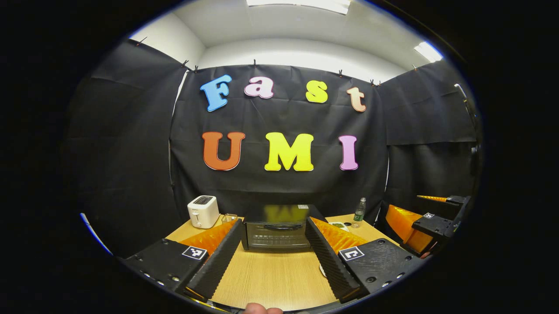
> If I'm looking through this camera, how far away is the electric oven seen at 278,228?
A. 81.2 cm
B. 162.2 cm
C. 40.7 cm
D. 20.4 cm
C
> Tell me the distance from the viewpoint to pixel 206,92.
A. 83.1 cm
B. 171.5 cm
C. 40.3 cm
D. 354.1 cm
A
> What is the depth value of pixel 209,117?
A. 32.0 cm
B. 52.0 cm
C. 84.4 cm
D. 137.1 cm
C
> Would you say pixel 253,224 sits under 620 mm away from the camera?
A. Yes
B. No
A
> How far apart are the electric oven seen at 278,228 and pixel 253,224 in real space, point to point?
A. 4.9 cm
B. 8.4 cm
B
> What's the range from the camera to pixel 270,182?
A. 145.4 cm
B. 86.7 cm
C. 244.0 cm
B
